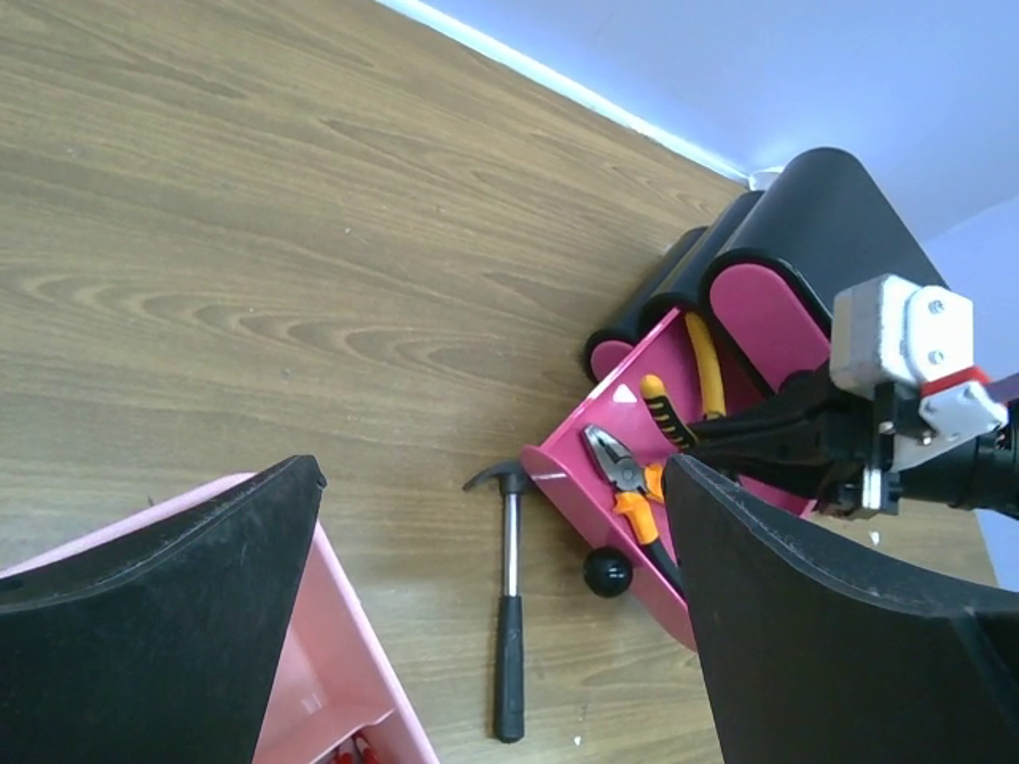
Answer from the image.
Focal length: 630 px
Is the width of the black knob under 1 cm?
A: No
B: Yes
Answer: A: No
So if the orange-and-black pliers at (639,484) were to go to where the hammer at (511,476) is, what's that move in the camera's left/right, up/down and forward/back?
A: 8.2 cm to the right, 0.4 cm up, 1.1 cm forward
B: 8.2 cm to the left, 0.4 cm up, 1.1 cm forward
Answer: B: 8.2 cm to the left, 0.4 cm up, 1.1 cm forward
